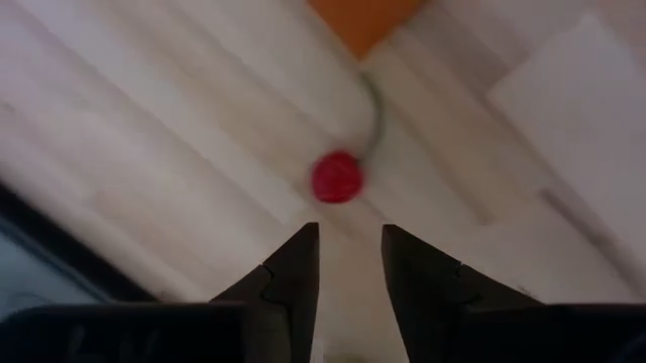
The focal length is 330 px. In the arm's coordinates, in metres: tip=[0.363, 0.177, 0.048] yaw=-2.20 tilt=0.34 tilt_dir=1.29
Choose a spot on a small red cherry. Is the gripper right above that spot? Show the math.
Small red cherry: pixel (337, 174)
Going straight down, the gripper lands at: (384, 173)
Error right in the image ≈ -0.018 m
Error up in the image ≈ 0.004 m
Image right, in the arm's axes = (cos(yaw), sin(yaw)) = (cos(-2.20), sin(-2.20)) = (-0.589, -0.808)
Image up, in the arm's axes = (-sin(yaw), cos(yaw)) = (0.808, -0.589)
Move = error right × image right + error up × image up = -0.018 × (-0.589, -0.808) + 0.004 × (0.808, -0.589) = (0.014, 0.012) m
Goal = tip + move = (0.363, 0.177) + (0.014, 0.012) = (0.377, 0.189) m
Distance to move = √(0.014² + 0.012²) = 0.018 m
Lined up (within 0.02 m)? 0.018 < 0.02, so yes
